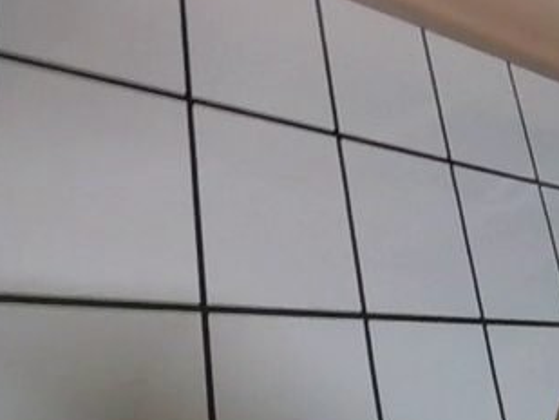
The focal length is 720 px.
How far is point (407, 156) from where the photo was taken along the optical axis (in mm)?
441

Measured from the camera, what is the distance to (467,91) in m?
0.509

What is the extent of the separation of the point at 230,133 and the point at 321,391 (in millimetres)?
129

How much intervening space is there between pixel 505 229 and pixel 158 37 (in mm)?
269

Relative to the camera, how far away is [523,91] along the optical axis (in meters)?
0.562

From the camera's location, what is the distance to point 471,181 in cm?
47.8

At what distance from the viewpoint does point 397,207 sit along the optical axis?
1.376 ft

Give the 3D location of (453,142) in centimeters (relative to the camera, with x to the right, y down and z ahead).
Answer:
(11.1, -4.5, 47.8)

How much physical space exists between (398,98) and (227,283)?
0.629 ft

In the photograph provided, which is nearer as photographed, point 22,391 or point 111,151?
point 22,391

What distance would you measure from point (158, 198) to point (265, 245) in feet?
0.200

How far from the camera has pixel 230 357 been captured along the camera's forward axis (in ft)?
1.027

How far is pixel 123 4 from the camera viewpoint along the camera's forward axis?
32.9 cm

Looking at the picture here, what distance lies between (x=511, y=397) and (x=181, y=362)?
22.5cm

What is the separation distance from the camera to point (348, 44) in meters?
0.436

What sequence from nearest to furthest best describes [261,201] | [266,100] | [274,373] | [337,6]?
1. [274,373]
2. [261,201]
3. [266,100]
4. [337,6]

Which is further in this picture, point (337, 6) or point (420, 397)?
point (337, 6)

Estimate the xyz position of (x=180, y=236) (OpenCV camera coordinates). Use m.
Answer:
(-0.044, 0.011, 0.313)

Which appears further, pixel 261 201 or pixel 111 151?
pixel 261 201

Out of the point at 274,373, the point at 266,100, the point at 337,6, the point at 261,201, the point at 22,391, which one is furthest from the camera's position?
the point at 337,6

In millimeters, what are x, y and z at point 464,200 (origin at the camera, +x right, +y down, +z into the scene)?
(114, -7, 465)

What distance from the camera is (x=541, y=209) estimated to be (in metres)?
0.525

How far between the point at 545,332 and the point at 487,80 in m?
0.179
